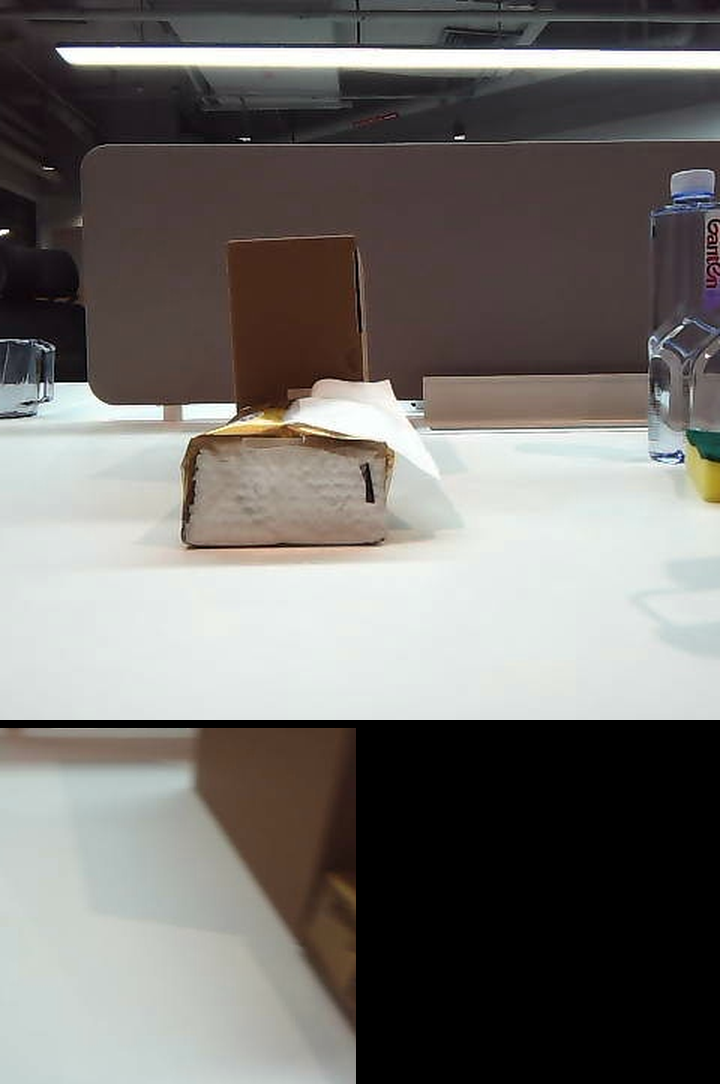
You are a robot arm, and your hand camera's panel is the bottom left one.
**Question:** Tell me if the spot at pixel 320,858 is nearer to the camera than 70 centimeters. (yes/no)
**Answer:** Yes

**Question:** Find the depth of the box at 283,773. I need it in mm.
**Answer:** Around 356 millimeters

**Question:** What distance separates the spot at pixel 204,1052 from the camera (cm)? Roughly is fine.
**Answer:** Around 28 centimeters

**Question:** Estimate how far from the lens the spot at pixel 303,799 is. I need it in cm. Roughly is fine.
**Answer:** Around 34 centimeters

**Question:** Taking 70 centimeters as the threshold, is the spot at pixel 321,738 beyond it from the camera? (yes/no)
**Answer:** No

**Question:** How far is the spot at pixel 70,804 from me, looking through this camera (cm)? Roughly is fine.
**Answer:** Around 48 centimeters

